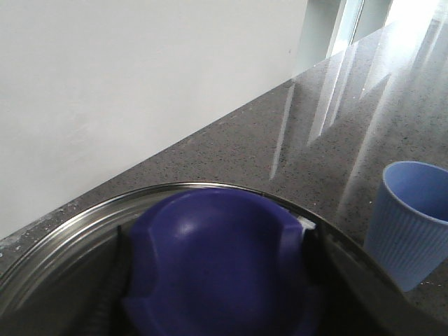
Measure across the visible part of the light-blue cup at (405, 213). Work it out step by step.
Actual size ~ 12.5 cm
Edges: (405, 161), (405, 290)
Apparent size = 290 - 161 = 129 px
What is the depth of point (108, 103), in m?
0.362
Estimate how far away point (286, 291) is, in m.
0.100
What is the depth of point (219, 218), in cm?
12.1
